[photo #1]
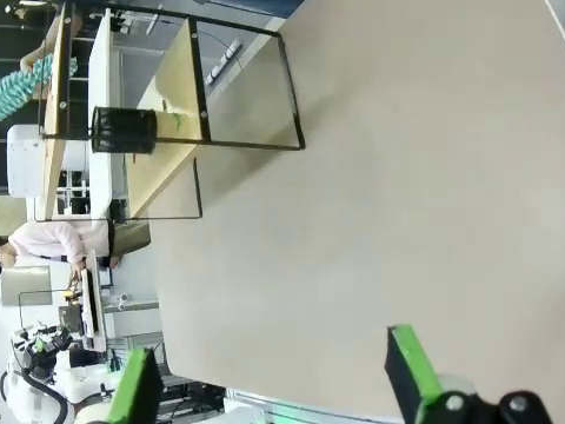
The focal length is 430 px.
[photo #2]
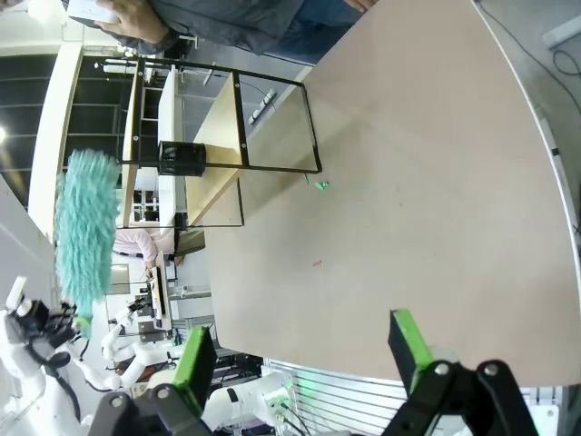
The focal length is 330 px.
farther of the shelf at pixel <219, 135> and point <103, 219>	The shelf at pixel <219, 135>
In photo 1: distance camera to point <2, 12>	576.7 cm
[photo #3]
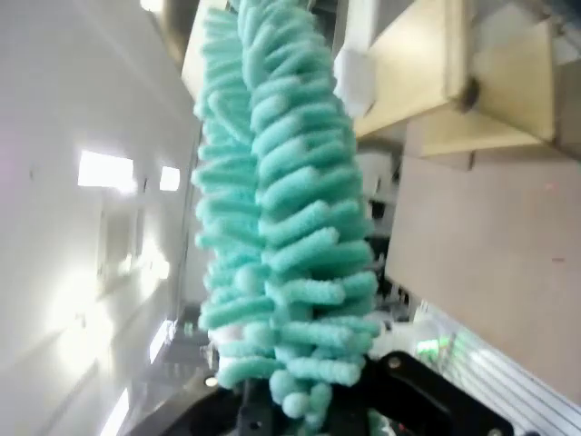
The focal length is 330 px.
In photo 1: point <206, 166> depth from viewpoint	89.7 cm
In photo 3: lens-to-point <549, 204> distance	47.8 cm
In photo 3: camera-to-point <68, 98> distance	162.7 cm
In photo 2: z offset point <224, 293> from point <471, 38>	78.7 cm
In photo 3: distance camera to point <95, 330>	237.3 cm
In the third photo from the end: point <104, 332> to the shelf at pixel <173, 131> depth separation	156.6 cm
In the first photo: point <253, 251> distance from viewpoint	74.3 cm
